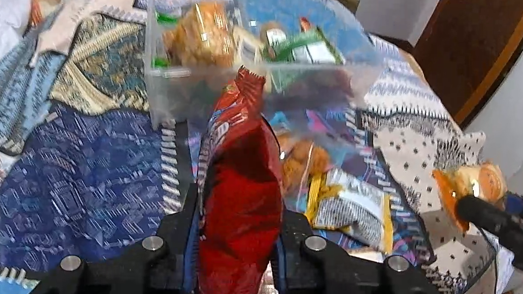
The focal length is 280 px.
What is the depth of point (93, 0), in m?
0.398
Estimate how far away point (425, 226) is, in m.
0.202
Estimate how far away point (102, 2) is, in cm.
38.8
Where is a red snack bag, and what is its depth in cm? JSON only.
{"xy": [238, 168], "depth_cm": 8.1}
